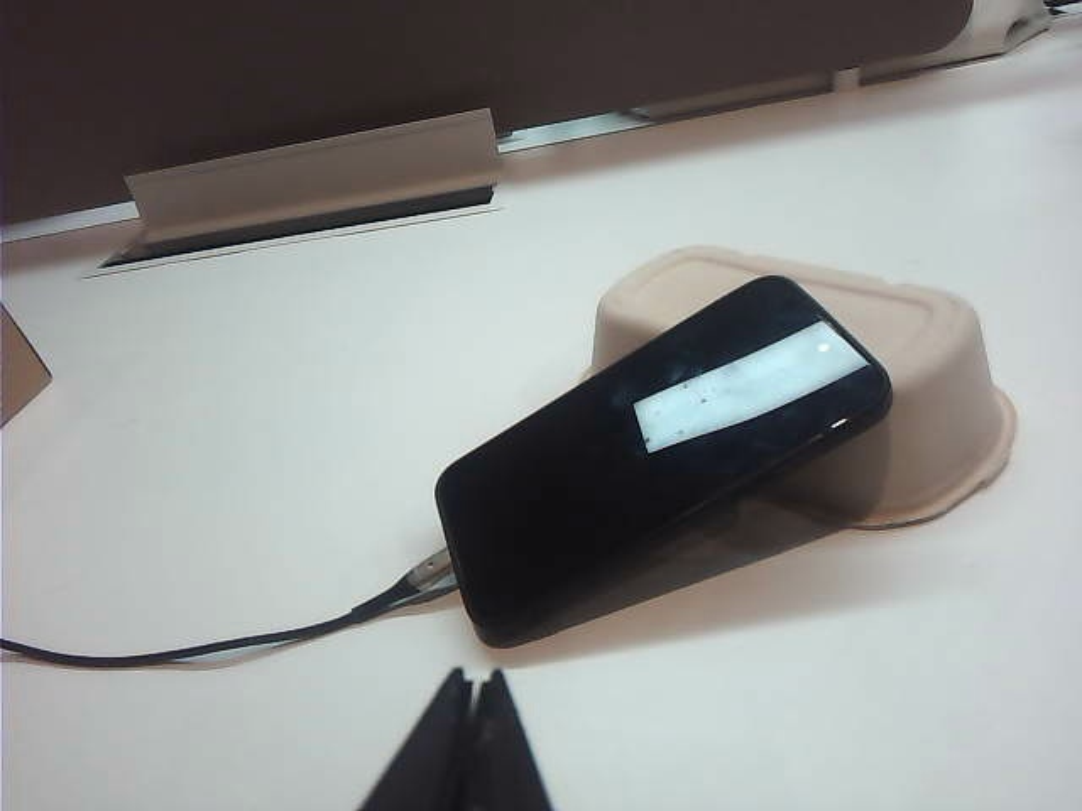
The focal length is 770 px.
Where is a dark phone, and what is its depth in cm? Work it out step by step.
Location: (756, 384)
Opposite edges: (457, 572), (844, 330)
Span in pixels = √((844 - 457)² + (572 - 330)²) = 456 px
True span ≈ 16.0 cm
Depth = focal length × true span / span in pixels = 770 × 16.0 / 456 = 27.0 cm
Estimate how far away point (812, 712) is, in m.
0.224
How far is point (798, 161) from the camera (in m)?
0.585
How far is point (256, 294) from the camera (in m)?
0.582
